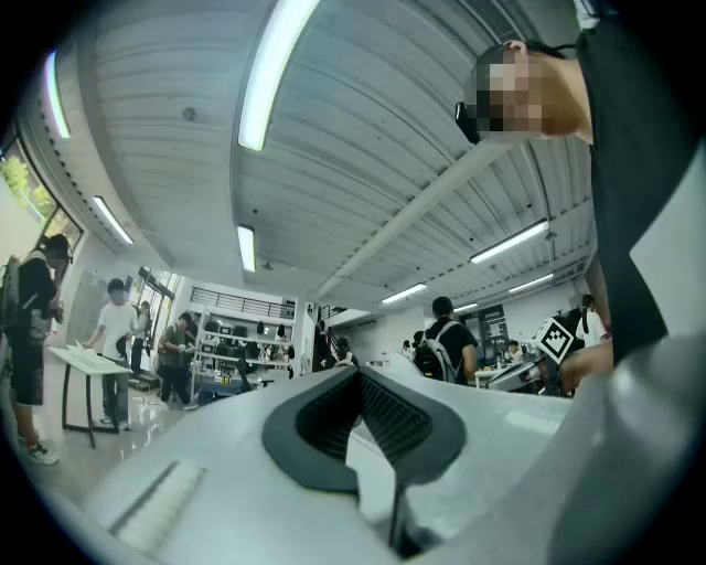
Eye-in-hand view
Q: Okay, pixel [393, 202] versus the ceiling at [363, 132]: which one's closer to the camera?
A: the ceiling at [363, 132]
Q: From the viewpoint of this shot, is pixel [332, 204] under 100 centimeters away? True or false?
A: false
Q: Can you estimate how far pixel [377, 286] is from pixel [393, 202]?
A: 245.0 centimeters
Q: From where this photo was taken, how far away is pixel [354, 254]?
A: 278.8 centimeters
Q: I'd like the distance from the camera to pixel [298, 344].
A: 366.9 centimeters
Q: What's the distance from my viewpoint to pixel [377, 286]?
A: 404.5 centimeters
